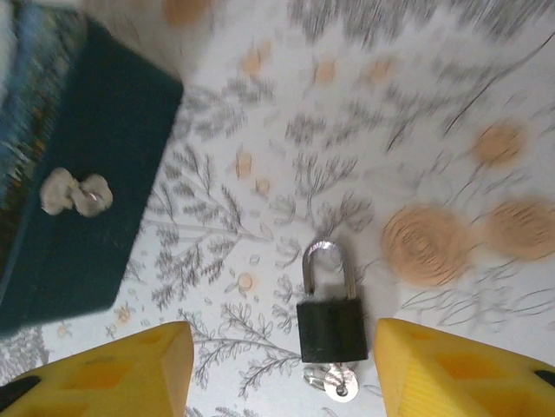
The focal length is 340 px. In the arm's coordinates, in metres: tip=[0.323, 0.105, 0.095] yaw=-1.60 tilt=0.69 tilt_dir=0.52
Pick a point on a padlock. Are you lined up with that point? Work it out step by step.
Padlock: pixel (329, 317)
Going straight down, the gripper lands at: (345, 301)
Error right in the picture ≈ -0.007 m
Error up in the picture ≈ -0.007 m
Picture right, in the arm's axes = (cos(yaw), sin(yaw)) = (cos(-1.60), sin(-1.60)) = (-0.029, -1.000)
Picture up, in the arm's axes = (-sin(yaw), cos(yaw)) = (1.000, -0.029)
Move = error right * picture right + error up * picture up = -0.007 * (-0.029, -1.000) + (-0.007) * (1.000, -0.029) = (-0.007, 0.007) m
Goal = tip + move = (0.323, 0.105) + (-0.007, 0.007) = (0.316, 0.112) m
Distance to move = sqrt((-0.007)^2 + 0.007^2) = 0.010 m
Lined up (within 0.02 m)? 0.010 < 0.02, so yes
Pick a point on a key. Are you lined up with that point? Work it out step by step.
Key: pixel (334, 384)
Going straight down, the gripper lands at: (345, 301)
Error right in the picture ≈ -0.010 m
Error up in the picture ≈ -0.042 m
Picture right, in the arm's axes = (cos(yaw), sin(yaw)) = (cos(-1.60), sin(-1.60)) = (-0.029, -1.000)
Picture up, in the arm's axes = (-sin(yaw), cos(yaw)) = (1.000, -0.029)
Move = error right * picture right + error up * picture up = -0.010 * (-0.029, -1.000) + (-0.042) * (1.000, -0.029) = (-0.042, 0.011) m
Goal = tip + move = (0.323, 0.105) + (-0.042, 0.011) = (0.281, 0.116) m
Distance to move = sqrt((-0.042)^2 + 0.011^2) = 0.043 m
Lined up (within 0.02 m)? 0.043 >= 0.02, so no
